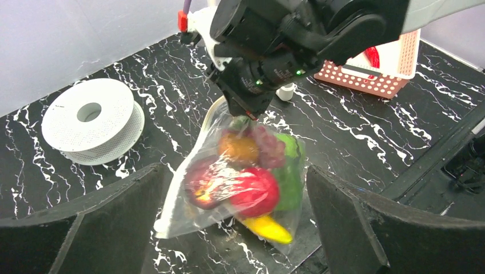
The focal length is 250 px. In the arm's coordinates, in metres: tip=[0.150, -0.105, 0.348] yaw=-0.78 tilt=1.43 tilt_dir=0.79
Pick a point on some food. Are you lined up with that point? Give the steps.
Food: pixel (257, 192)
Where the gripper would land if lowered straight down: (244, 248)
Gap right in the image ≈ 0.022 m
Gap up in the image ≈ 0.054 m
Image right, in the arm's axes = (cos(yaw), sin(yaw)) = (cos(-0.78), sin(-0.78)) = (0.711, -0.703)
Image up, in the arm's axes = (-sin(yaw), cos(yaw)) = (0.703, 0.711)
Move = gap right × image right + gap up × image up = 0.022 × (0.711, -0.703) + 0.054 × (0.703, 0.711) = (0.054, 0.023) m
Goal = tip + move = (0.150, -0.105) + (0.054, 0.023) = (0.204, -0.082) m
Length of the move = √(0.054² + 0.023²) = 0.059 m
Lined up (within 0.02 m)? 0.059 ≥ 0.02, so no
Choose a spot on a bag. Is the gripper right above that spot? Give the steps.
Bag: pixel (188, 188)
Where the gripper would land if lowered straight down: (244, 248)
Gap right in the image ≈ -0.075 m
Gap up in the image ≈ 0.059 m
Image right, in the arm's axes = (cos(yaw), sin(yaw)) = (cos(-0.78), sin(-0.78)) = (0.711, -0.703)
Image up, in the arm's axes = (-sin(yaw), cos(yaw)) = (0.703, 0.711)
Move = gap right × image right + gap up × image up = -0.075 × (0.711, -0.703) + 0.059 × (0.703, 0.711) = (-0.012, 0.095) m
Goal = tip + move = (0.150, -0.105) + (-0.012, 0.095) = (0.138, -0.010) m
Length of the move = √((-0.012)² + 0.095²) = 0.096 m
Lined up (within 0.02 m)? 0.096 ≥ 0.02, so no
